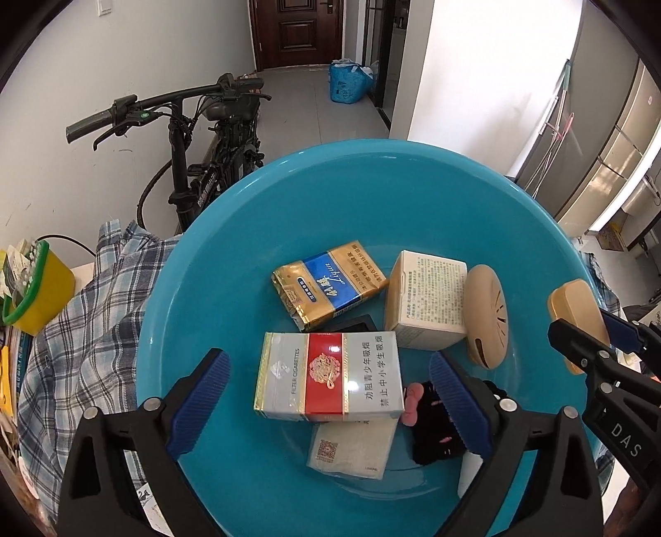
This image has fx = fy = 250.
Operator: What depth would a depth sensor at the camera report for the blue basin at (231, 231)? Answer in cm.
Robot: 16.3 centimeters.
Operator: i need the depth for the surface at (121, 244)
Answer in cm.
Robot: 25.0 centimeters.
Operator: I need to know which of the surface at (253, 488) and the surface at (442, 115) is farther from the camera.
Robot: The surface at (442, 115).
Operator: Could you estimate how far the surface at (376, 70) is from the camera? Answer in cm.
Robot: 165.4 centimeters.
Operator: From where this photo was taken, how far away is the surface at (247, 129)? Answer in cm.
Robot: 96.9 centimeters.
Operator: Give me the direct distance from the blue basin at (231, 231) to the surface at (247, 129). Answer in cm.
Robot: 107.8 centimeters.
